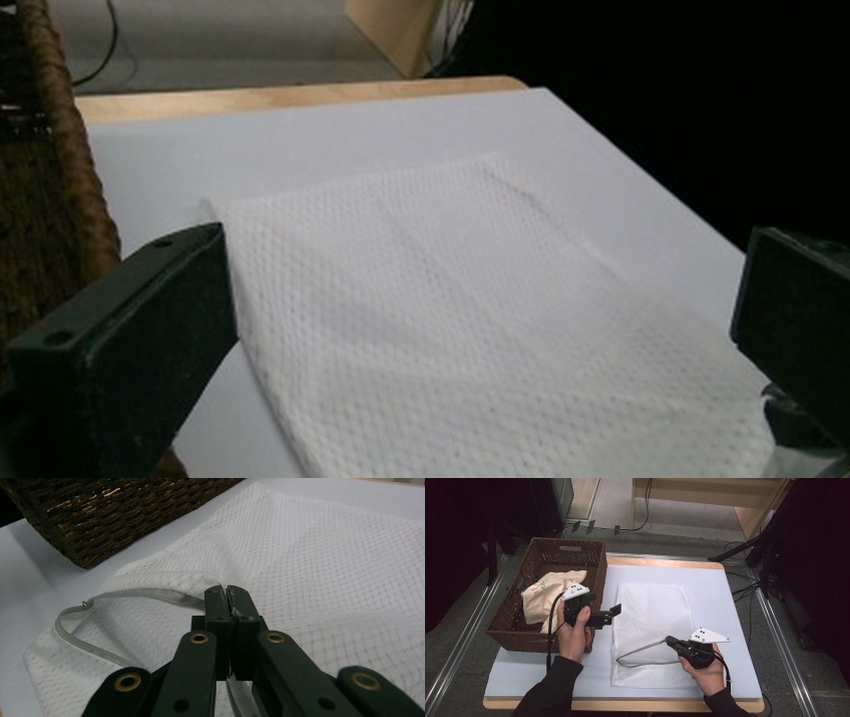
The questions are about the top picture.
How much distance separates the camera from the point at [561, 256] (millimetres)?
I'd estimate 384 mm.
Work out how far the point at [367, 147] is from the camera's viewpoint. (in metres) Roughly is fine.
That's 0.41 m.
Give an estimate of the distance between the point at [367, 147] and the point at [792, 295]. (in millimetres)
Just about 354 mm.
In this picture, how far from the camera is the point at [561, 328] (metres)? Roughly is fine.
0.33 m.
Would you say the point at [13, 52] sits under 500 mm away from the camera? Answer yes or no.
yes
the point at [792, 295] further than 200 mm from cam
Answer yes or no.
no
